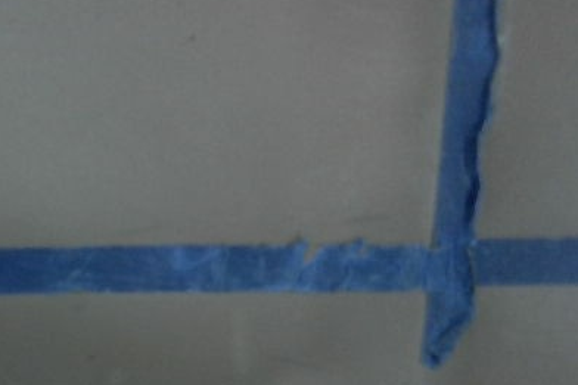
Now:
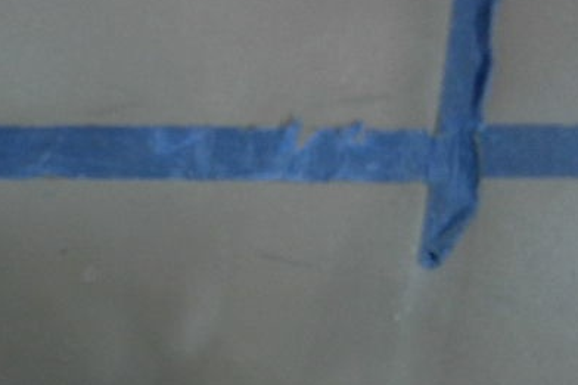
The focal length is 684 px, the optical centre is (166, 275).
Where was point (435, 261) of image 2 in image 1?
[436, 362]
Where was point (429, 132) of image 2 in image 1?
[426, 246]
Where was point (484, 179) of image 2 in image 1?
[478, 287]
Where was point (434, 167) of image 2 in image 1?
[431, 277]
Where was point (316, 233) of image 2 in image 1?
[324, 338]
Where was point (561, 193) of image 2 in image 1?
[551, 299]
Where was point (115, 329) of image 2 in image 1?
out of view
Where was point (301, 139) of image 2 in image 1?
[308, 254]
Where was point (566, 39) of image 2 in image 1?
[548, 163]
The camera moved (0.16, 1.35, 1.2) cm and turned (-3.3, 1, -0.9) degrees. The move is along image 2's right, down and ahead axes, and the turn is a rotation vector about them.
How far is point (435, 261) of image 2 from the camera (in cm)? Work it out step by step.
In image 1: (436, 362)
Lens distortion: small
With the camera's turn undone = (436, 362) rotated by (3.3, -1, 0.9) degrees = (420, 326)
Shift in y = 326 - 261 = 65 px
Pixels from centre = 326 - 275 = 51 px
Depth = (focal length * move down - pixels from centre * move ahead) / shift = (684 * 1.35 - 51 * 1.2) / 65 = (923.4 - 61.2) / 65 = 862.2 / 65 = 13.3 cm
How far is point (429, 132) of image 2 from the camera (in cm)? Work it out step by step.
In image 1: (426, 246)
Lens distortion: small
With the camera's turn undone = (426, 246) rotated by (3.3, -1, 0.9) degrees = (414, 211)
Shift in y = 211 - 132 = 79 px
Pixels from centre = 211 - 275 = -64 px
Depth = (focal length * move down - pixels from centre * move ahead) / shift = (684 * 1.35 - (-64) * 1.2) / 79 = (923.4 - (-76.8)) / 79 = 1000.2 / 79 = 12.7 cm
